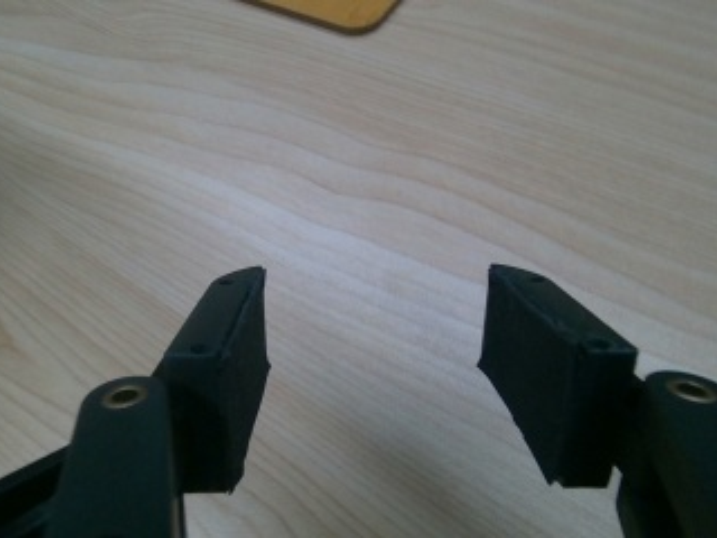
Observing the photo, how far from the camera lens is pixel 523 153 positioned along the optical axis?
0.636 feet

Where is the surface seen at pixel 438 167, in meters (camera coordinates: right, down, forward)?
(0.031, -0.040, 0.191)

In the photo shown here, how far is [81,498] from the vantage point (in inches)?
1.91

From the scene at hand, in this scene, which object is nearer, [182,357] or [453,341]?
[182,357]

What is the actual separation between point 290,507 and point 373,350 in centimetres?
5.0

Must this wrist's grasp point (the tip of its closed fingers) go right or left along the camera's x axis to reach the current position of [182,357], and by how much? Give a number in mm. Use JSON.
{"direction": "left", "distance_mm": 29}

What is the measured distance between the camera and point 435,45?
0.750 feet

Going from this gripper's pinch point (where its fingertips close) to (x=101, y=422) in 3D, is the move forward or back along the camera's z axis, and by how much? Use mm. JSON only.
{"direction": "back", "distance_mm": 53}

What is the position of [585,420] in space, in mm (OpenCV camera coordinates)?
(34, 23, 74)

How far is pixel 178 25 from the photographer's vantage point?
240 mm

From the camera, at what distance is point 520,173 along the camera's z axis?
189 millimetres

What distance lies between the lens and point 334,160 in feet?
0.634

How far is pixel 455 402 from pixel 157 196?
0.435 feet

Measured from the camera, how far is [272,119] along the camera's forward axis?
0.674 feet

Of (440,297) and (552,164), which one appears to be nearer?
(440,297)

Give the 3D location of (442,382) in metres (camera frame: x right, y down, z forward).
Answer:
(0.025, 0.034, 0.148)

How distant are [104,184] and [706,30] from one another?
27.6 cm

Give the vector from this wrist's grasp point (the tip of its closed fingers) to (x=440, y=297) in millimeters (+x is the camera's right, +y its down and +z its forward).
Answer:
(23, 3, 50)

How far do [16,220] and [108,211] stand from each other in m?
0.036

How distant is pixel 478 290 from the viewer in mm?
164

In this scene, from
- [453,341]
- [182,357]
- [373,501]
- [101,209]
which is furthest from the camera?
[101,209]

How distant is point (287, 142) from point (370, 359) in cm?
9.9

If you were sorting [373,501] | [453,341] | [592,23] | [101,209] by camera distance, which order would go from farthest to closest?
[592,23] > [101,209] > [453,341] > [373,501]

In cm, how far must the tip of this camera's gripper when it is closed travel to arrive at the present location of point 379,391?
4.6

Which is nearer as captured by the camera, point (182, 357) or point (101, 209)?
point (182, 357)

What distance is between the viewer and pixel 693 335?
0.155m

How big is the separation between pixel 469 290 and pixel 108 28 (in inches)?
8.77
